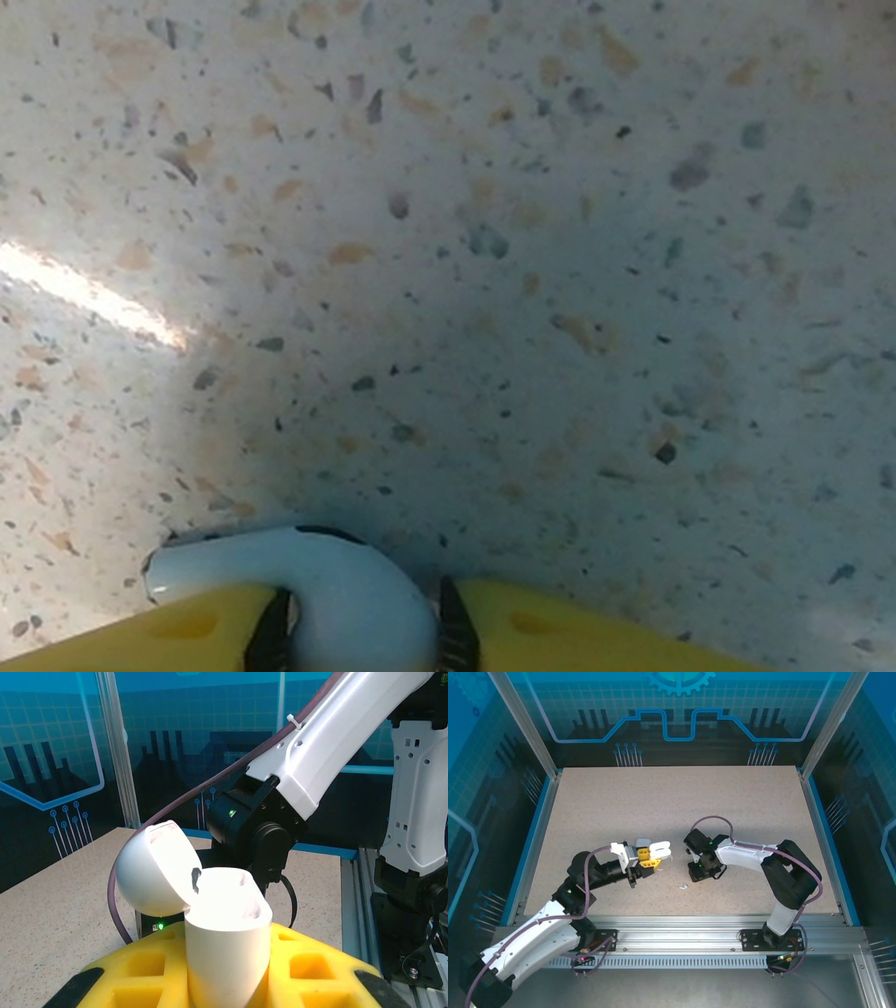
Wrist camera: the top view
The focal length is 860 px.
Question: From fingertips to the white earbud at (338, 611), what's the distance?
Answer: roughly 0.4 in

